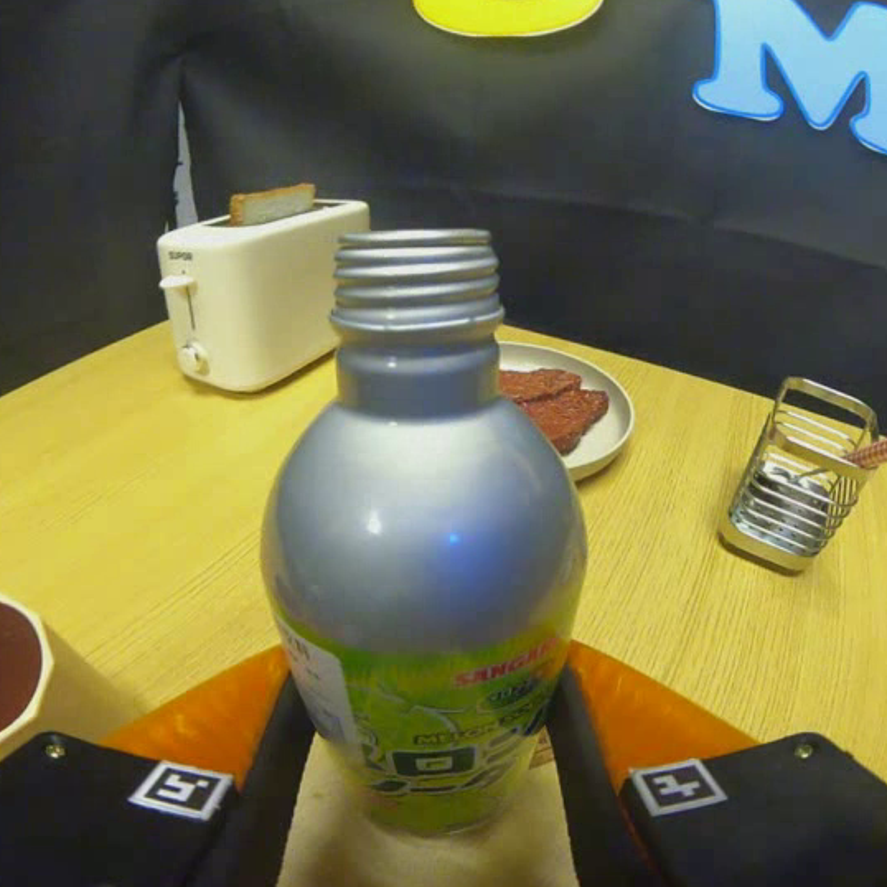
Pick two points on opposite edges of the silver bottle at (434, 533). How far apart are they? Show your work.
Actual size: about 5.5 cm
Endpoints: (264, 533), (582, 533)
Apparent size = 582 - 264 = 318 px
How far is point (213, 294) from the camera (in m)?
0.402
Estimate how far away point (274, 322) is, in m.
0.450
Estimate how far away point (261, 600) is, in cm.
25.8
